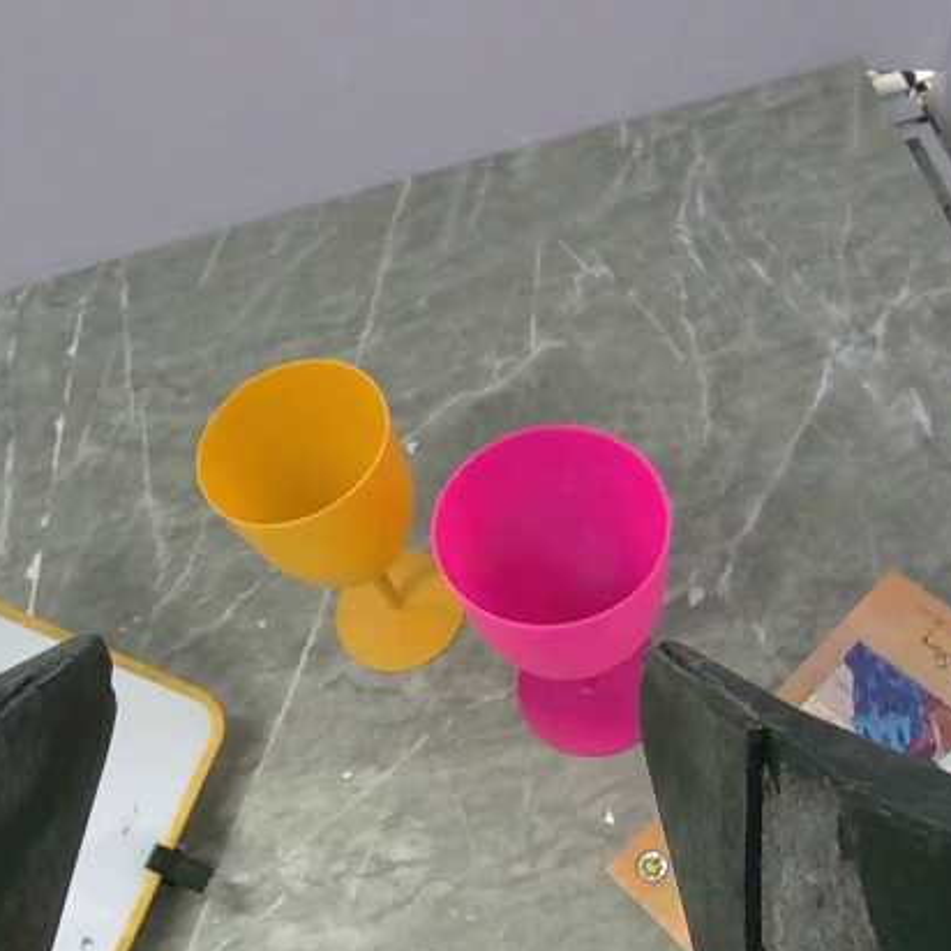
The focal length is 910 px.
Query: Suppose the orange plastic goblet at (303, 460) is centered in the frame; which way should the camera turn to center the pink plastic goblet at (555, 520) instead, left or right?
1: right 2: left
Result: 1
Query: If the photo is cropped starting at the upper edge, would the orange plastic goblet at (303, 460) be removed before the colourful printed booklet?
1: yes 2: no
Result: 1
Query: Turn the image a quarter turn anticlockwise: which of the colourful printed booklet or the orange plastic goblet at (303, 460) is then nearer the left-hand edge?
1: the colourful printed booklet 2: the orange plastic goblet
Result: 2
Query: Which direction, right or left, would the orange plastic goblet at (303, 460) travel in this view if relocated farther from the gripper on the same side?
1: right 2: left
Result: 2
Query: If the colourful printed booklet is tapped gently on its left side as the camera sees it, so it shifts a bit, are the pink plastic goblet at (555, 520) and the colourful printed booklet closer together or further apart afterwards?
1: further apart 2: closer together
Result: 1
